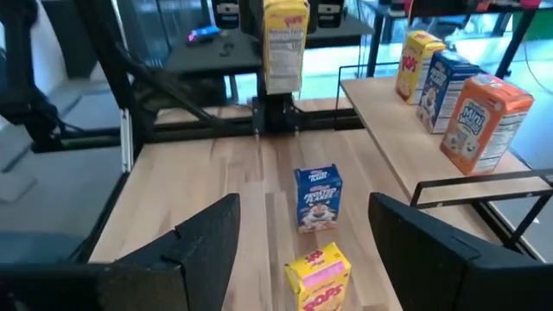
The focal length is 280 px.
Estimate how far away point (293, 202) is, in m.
0.577
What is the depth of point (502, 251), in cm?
6.1
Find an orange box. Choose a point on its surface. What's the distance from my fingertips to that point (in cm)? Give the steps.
Where the fingertips would meet: pixel (309, 204), depth ≈ 10.9 cm
Orange box: pixel (494, 104), depth ≈ 34.7 cm
Ahead = object depth - fingertip depth = 34.7 - 10.9 = 23.8 cm
Right of the fingertips ≈ 25.6 cm
Down from the fingertips ≈ -8.4 cm
Straight-line distance = √(ahead² + right² + down²) = √(23.8² + 25.6² + (-8.4)²) = 35.9 cm
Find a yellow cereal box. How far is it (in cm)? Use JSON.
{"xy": [317, 273], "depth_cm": 32.3}
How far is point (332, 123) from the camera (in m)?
0.787
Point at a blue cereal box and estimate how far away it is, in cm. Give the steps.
Location: (320, 180)
Edges: (298, 199), (339, 197)
Size in pixels = √((339 - 298)² + (199 - 197)²) = 41 px
Physical size ≈ 7.2 cm
Depth = focal length × physical size / size in pixels = 280 × 7.2 / 41 = 49.2 cm
